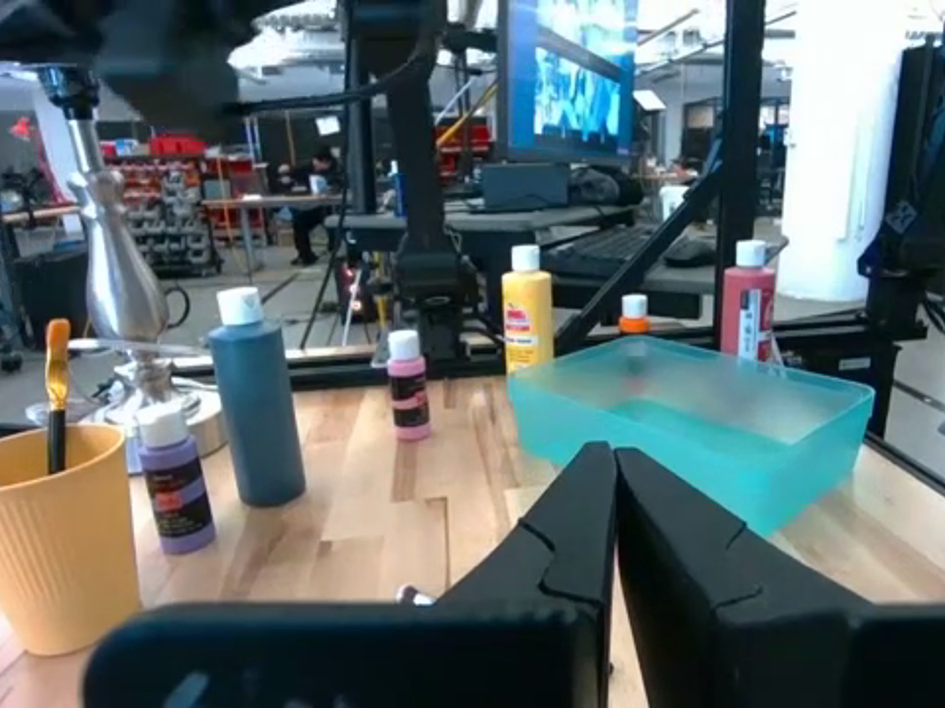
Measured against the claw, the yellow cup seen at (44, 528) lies left.
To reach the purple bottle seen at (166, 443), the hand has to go left.
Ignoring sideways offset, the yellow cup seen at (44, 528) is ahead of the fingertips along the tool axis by 175 mm.
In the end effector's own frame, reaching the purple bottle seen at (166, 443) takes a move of 269 mm to the left, 140 mm down and 278 mm forward.
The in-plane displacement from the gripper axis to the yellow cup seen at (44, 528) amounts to 271 mm to the left and 135 mm down.
